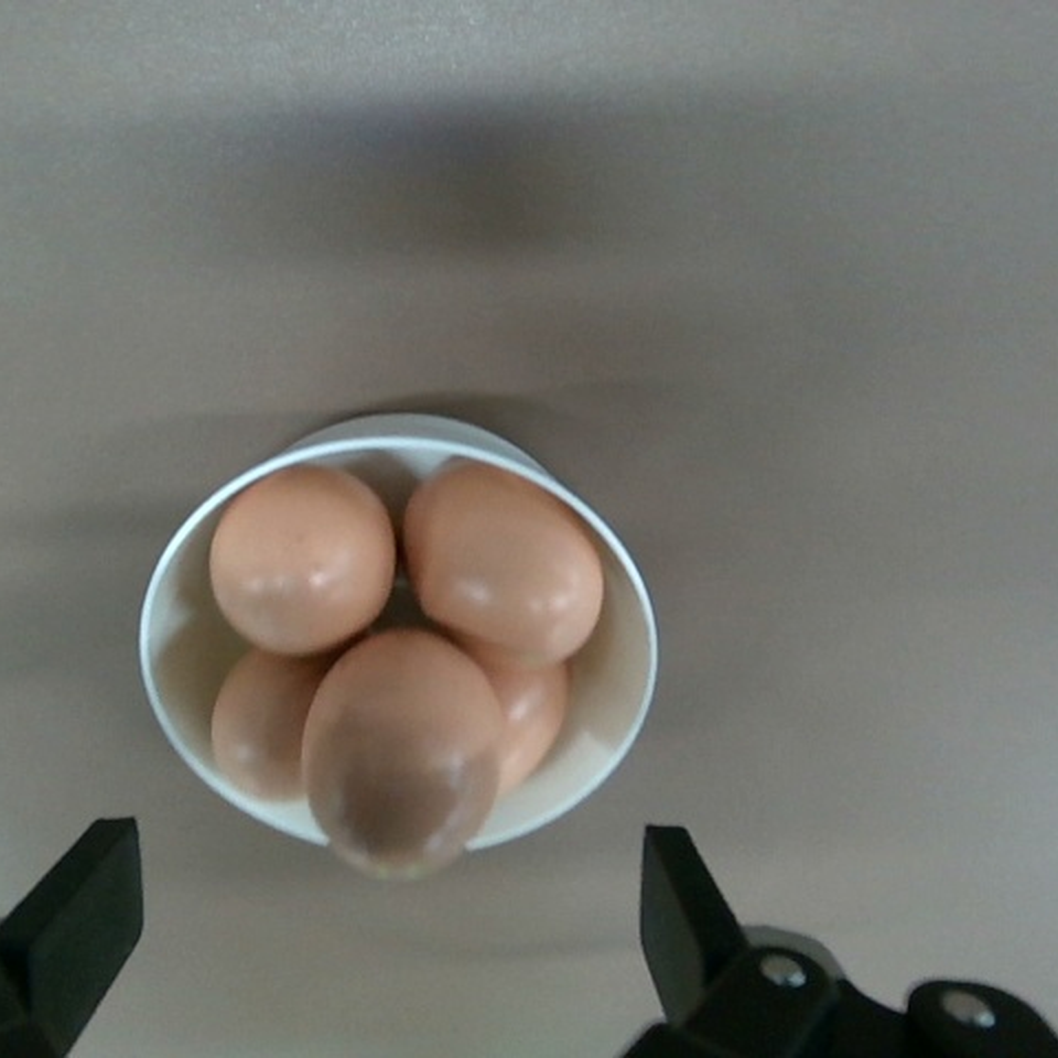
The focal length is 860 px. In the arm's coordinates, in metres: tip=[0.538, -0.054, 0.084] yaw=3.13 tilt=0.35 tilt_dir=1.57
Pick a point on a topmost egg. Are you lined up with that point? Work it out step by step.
Topmost egg: pixel (397, 748)
Where the gripper would land: (402, 784)
Offset right in the image ≈ -0.001 m
Offset up in the image ≈ 0.006 m
Image right, in the arm's axes = (cos(yaw), sin(yaw)) = (cos(3.13), sin(3.13)) = (-1.000, 0.012)
Image up, in the arm's axes = (-sin(yaw), cos(yaw)) = (-0.012, -1.000)
Move = offset right × image right + offset up × image up = -0.001 × (-1.000, 0.012) + 0.006 × (-0.012, -1.000) = (0.001, -0.006) m
New position = tip + move = (0.538, -0.054) + (0.001, -0.006) = (0.539, -0.060) m
Distance to move = √(0.001² + (-0.006)²) = 0.006 m
Lined up (within 0.02 m)? 0.006 < 0.02, so yes
